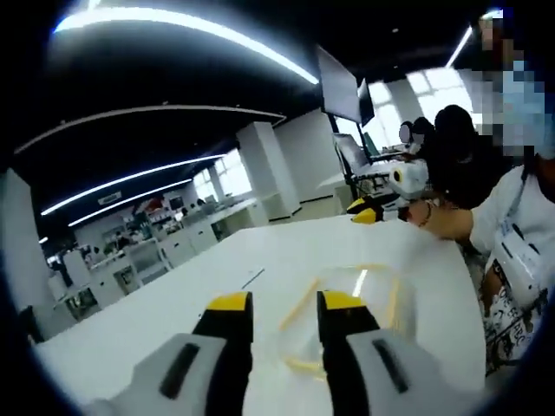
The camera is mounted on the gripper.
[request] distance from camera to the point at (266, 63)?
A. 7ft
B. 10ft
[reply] A
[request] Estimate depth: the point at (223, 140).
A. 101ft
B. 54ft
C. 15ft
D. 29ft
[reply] C
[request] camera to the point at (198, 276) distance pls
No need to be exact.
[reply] 2ft.
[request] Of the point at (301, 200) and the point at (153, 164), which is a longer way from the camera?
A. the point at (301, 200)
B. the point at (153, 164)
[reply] A
